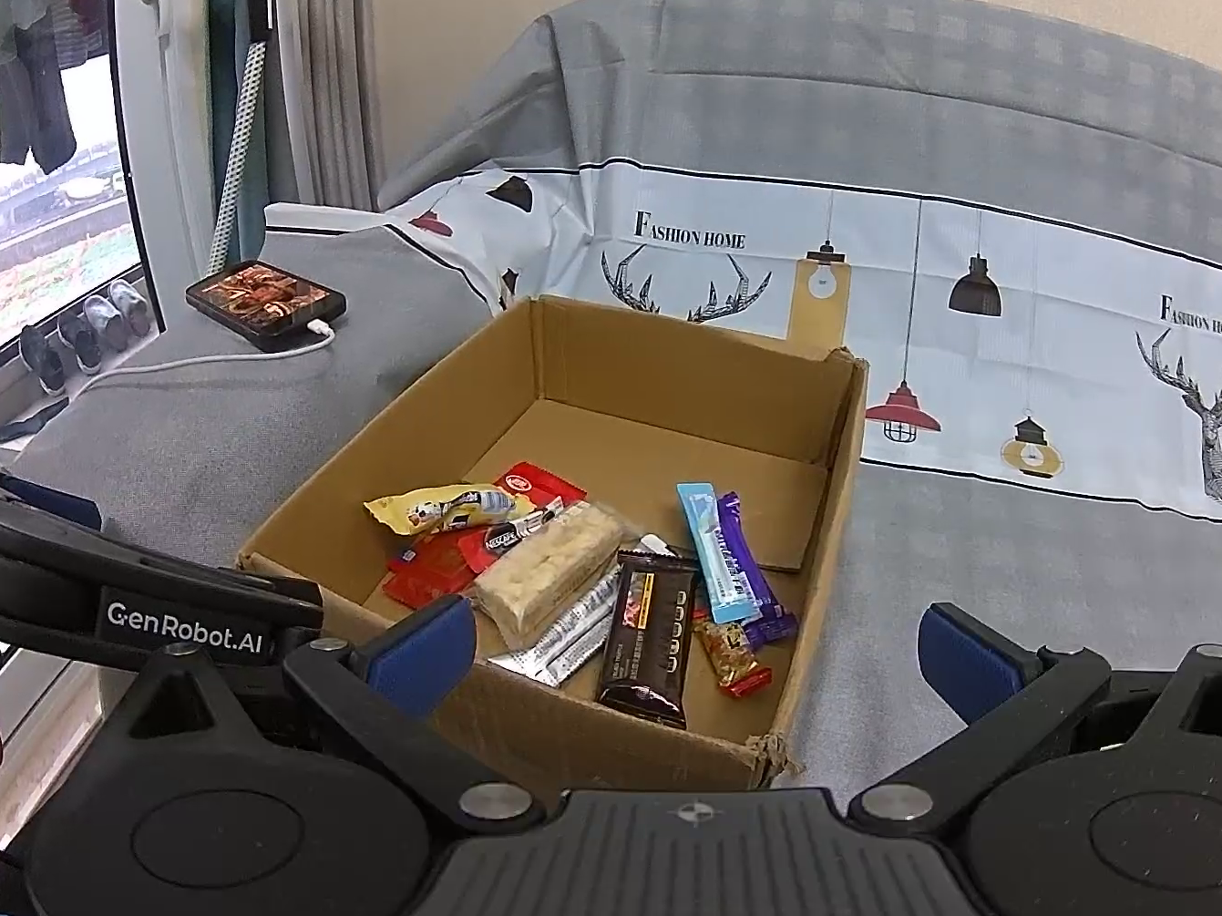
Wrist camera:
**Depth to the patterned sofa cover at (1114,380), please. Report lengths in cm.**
63.1

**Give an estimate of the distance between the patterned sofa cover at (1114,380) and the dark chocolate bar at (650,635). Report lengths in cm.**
56.6

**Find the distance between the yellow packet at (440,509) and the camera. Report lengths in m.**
0.400

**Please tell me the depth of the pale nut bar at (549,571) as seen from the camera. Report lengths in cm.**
40.2

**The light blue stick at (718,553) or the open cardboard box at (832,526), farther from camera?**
light blue stick

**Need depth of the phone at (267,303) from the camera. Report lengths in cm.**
43.2

